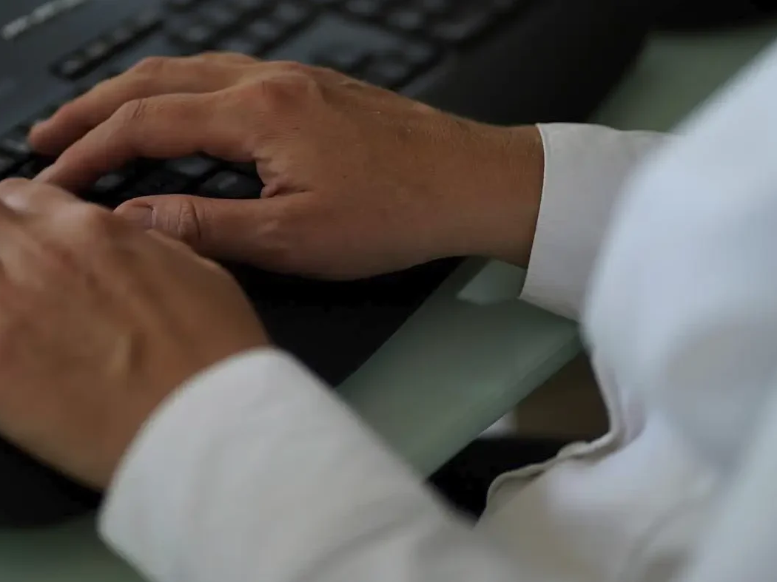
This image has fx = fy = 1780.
How far does the camera sit from the shirt cuff at [578, 208] in cm? A rough figure will do. 70 centimetres from the camera.
Along the viewing direction, how far away is pixel [158, 453] in cm? A rough figure will do. Its depth is about 57 centimetres.
Pixel [564, 254] is how far from the camera in cm? A rough figure will do. 69 centimetres or so.
So how far away from us is pixel [727, 19] in this picture in cm? A rough figure will do. Approximately 87 centimetres.
how about pixel [310, 163], is it farther than 100 centimetres from the camera
Write 1 for yes and 0 for no. 0
